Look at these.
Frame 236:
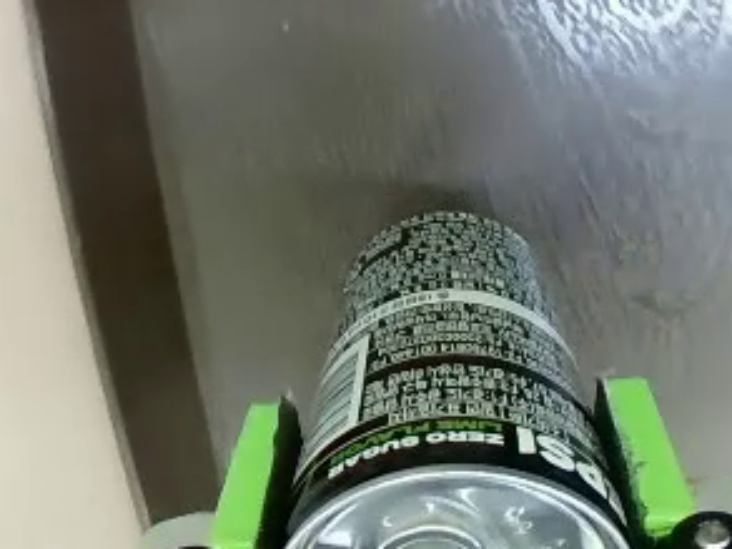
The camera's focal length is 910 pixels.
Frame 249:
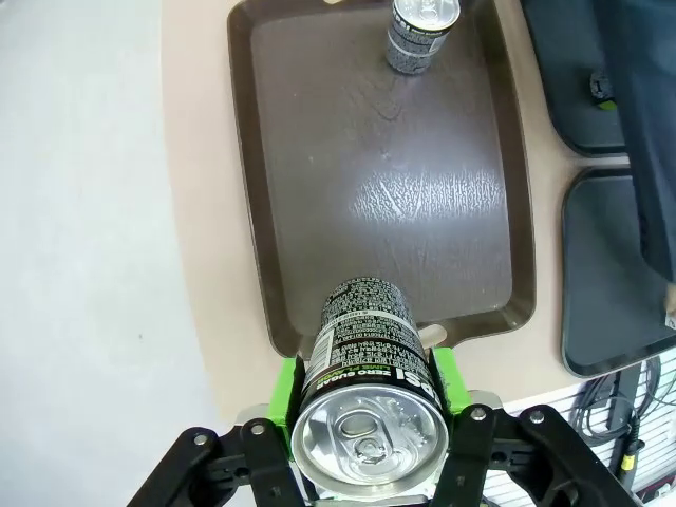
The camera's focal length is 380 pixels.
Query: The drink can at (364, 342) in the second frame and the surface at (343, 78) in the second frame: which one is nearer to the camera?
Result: drink can at (364, 342) in the second frame
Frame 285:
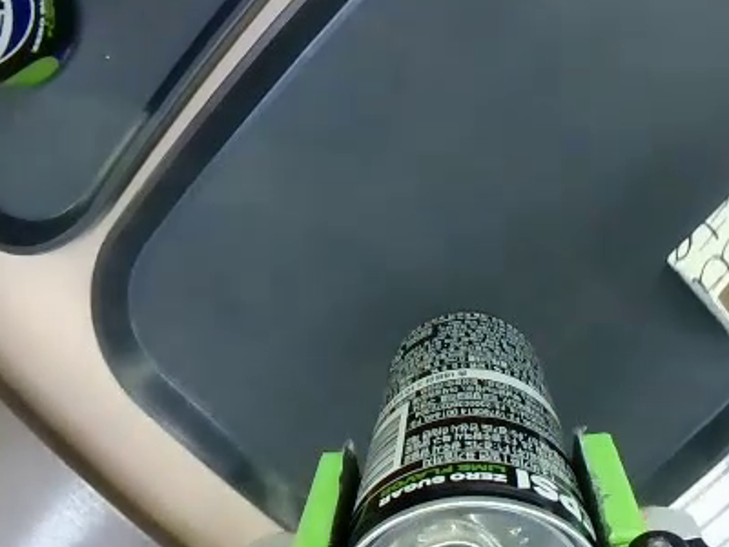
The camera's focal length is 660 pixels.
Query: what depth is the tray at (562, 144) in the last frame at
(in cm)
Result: 24.5
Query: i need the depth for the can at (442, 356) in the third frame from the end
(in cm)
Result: 14.0
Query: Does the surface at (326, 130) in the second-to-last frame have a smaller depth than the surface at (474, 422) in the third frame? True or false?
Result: False
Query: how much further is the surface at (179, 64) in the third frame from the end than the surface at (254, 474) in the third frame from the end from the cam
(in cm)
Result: 9.2
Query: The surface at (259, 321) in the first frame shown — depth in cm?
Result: 25.3
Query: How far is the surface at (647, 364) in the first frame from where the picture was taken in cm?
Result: 25.2
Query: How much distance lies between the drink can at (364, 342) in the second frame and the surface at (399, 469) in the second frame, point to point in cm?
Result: 4.8
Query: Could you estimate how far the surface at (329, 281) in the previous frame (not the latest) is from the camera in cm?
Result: 39.9
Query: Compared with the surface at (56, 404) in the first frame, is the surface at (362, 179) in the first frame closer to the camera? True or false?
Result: True
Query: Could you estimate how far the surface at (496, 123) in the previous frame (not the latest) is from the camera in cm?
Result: 36.8
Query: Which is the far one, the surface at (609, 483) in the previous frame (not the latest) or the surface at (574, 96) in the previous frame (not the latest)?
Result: surface at (574, 96) in the previous frame (not the latest)
